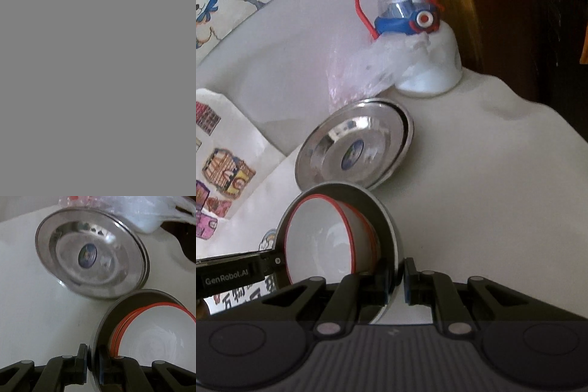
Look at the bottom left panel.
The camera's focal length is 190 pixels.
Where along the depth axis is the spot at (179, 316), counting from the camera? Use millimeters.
154 millimeters.
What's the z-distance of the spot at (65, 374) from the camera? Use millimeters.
93 millimeters.
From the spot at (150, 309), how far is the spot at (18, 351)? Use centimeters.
14 centimeters.
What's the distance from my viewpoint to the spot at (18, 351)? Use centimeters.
18 centimeters.
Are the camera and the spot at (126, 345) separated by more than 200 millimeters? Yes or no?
No.
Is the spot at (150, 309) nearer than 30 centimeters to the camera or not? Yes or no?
Yes.
